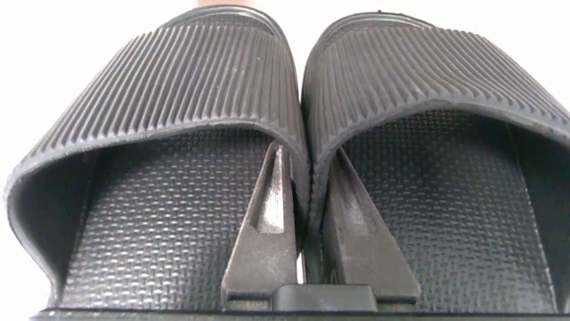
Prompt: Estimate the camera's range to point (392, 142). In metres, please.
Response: 0.130 m

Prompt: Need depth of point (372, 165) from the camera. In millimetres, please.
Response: 129 mm

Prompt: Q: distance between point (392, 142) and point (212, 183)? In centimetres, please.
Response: 8.0 cm

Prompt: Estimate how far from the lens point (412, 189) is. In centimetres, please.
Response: 12.7 cm

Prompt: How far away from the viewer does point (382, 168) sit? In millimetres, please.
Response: 129 mm

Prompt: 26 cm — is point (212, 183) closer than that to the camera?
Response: yes

